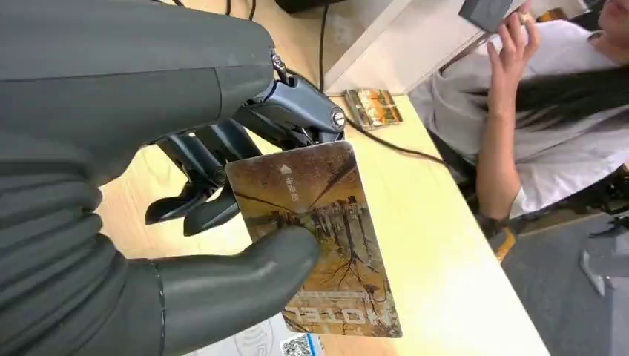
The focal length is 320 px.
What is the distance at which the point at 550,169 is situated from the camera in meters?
0.586

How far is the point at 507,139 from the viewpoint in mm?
588

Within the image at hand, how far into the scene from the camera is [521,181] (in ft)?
2.025

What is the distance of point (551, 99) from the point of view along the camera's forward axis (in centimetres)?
58.0

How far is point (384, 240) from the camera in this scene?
1.278 feet

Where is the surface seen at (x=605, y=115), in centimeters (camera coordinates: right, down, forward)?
(49.4, -11.0, 53.9)

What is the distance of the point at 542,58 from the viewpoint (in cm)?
58.7

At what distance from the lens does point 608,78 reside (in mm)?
524

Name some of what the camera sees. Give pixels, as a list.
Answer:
- card [323, 237]

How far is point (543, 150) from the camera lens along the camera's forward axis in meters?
0.607
